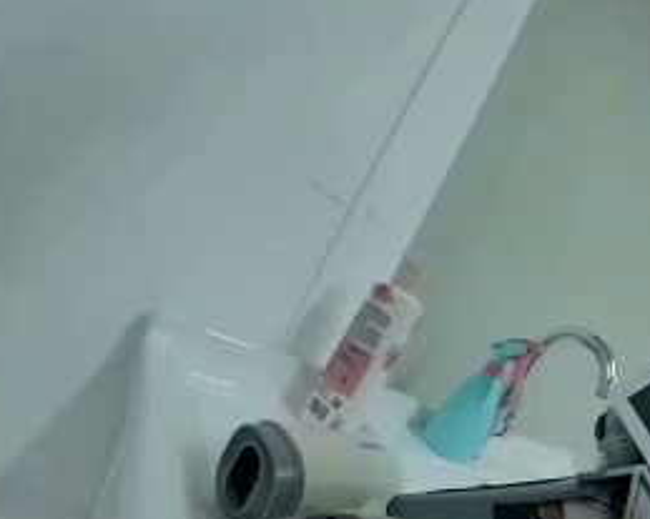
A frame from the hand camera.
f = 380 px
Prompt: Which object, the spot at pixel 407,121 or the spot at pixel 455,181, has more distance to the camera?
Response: spot at pixel 455,181

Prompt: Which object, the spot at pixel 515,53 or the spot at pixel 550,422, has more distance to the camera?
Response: spot at pixel 550,422

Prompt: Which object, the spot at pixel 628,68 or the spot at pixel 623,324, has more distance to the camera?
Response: spot at pixel 623,324

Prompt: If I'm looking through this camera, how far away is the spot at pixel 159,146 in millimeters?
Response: 374

